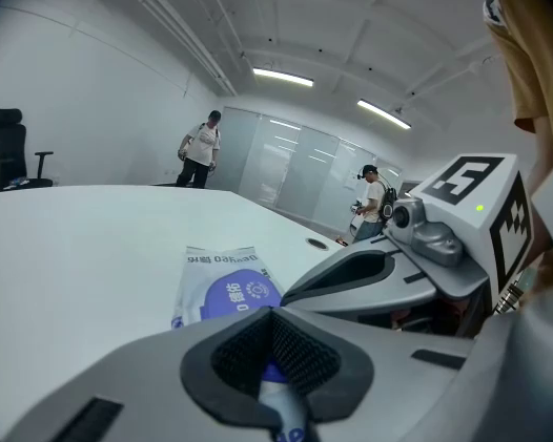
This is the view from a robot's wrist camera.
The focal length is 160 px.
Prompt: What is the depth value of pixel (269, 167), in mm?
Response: 4091 mm

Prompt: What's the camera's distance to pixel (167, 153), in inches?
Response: 109.5 in

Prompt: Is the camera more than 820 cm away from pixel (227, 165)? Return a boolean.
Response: false

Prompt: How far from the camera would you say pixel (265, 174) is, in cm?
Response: 414.7 cm

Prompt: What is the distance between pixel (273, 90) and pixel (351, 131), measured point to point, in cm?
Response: 229.0 cm

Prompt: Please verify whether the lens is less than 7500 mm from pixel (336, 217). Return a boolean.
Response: true

